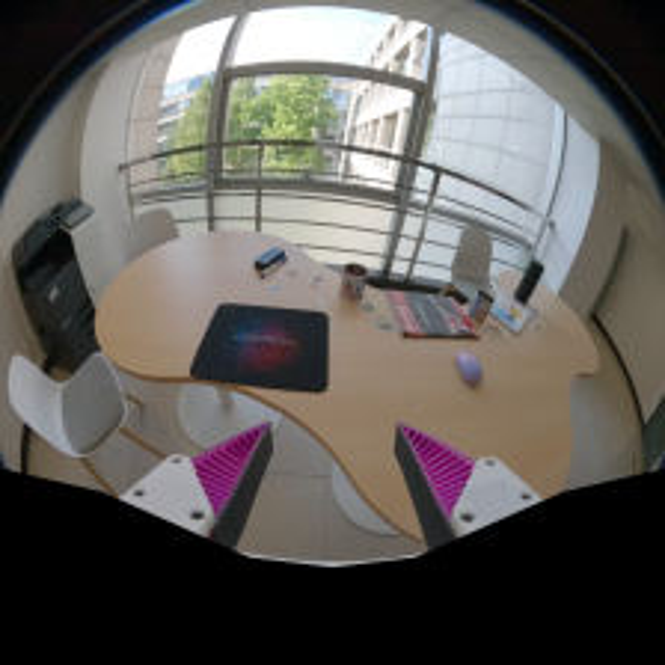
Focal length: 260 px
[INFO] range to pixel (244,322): 62 cm
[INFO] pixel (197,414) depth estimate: 114 cm
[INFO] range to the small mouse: 57 cm
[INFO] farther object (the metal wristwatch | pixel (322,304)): Not found
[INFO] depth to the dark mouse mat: 58 cm
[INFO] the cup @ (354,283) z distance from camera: 72 cm
